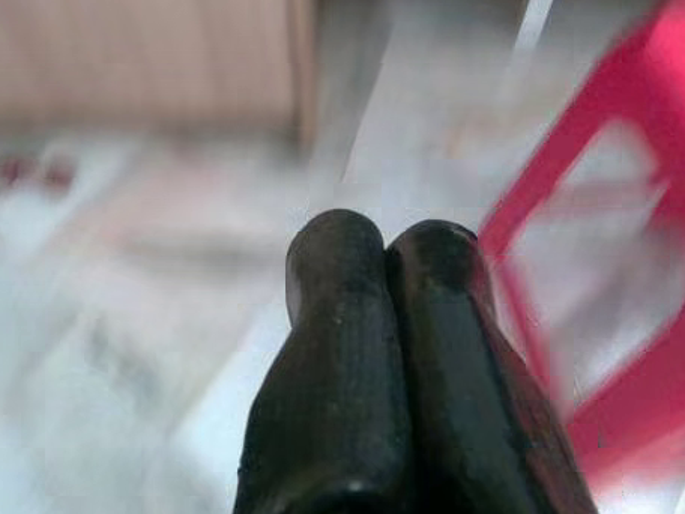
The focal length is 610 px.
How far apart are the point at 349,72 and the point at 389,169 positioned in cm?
20.8

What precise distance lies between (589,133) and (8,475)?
713mm

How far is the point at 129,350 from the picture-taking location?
2.533ft

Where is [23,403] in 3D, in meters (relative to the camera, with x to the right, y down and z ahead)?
(-0.387, 0.178, 0.742)

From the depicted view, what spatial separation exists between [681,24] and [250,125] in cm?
64.6

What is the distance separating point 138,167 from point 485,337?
0.903 m

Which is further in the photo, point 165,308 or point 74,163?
point 74,163

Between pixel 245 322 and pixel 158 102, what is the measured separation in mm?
325

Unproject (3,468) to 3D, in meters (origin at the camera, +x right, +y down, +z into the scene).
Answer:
(-0.388, 0.242, 0.704)

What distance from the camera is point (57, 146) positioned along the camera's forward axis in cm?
92.0

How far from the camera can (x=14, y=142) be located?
3.033 ft

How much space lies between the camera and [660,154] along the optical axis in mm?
426

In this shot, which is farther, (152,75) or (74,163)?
(74,163)

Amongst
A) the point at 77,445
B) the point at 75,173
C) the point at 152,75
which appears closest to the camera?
the point at 77,445

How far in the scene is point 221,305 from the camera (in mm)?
801

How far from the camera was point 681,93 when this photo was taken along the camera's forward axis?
0.398 m

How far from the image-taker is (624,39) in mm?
451

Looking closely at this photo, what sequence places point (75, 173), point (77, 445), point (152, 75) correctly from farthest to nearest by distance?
point (75, 173)
point (152, 75)
point (77, 445)

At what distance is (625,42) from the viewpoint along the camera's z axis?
449 mm

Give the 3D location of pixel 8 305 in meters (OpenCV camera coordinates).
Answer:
(-0.441, 0.064, 0.802)

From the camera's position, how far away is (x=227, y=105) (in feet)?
2.736

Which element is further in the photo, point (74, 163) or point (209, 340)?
point (74, 163)

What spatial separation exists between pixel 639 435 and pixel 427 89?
2.141ft
